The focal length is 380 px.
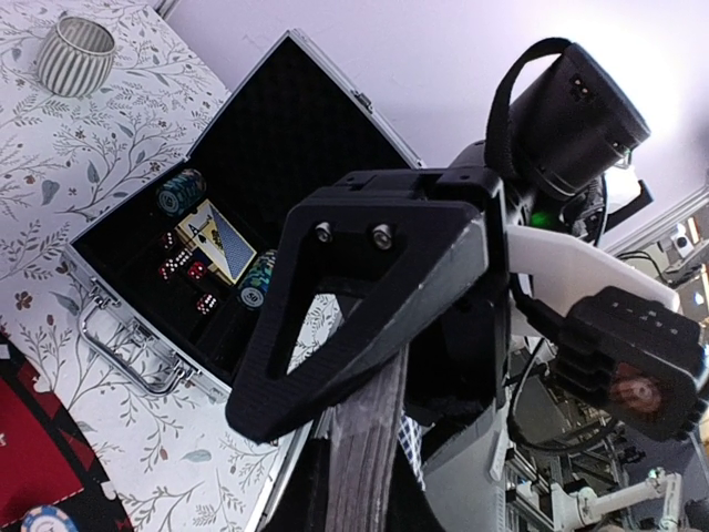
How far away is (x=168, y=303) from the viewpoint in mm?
337

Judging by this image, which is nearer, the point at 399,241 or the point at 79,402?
the point at 399,241

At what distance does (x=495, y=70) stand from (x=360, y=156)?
1.295 feet

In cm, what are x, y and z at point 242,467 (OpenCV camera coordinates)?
(-10.3, 19.5, 31.2)

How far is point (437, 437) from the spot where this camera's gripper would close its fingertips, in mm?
47

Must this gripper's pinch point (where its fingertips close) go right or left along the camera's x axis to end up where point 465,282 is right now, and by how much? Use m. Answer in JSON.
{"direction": "right", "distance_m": 0.031}

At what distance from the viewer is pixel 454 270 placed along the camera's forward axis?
96 mm

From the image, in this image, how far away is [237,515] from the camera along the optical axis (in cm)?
27.8

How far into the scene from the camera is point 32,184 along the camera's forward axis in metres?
0.27

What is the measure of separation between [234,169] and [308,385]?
38.8cm

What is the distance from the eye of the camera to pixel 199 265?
379 mm

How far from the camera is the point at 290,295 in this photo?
0.11 meters

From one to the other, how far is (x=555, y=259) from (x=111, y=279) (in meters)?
0.32

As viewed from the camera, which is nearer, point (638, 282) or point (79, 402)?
point (638, 282)

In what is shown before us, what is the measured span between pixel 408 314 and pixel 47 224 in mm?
353

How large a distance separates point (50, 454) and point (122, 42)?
1.945 feet

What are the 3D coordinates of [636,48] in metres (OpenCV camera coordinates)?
(0.523, -0.391, 0.478)

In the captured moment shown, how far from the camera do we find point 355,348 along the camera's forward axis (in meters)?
0.09

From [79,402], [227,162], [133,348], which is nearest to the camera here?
[79,402]

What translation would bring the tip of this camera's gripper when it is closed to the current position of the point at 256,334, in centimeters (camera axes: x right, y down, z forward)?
(-2.7, -3.1, 0.8)

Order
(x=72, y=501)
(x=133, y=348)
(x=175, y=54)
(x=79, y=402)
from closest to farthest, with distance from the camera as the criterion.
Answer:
(x=72, y=501) → (x=79, y=402) → (x=133, y=348) → (x=175, y=54)

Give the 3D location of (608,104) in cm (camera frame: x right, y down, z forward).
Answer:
(10.4, -6.3, 11.9)

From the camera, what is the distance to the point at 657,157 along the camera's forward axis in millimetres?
563

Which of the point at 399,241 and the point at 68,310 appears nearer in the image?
the point at 399,241

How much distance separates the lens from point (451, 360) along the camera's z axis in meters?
0.14

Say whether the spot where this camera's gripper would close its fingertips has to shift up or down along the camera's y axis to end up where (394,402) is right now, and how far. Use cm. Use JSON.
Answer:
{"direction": "up", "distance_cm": 1.9}

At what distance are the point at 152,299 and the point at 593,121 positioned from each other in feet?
1.18
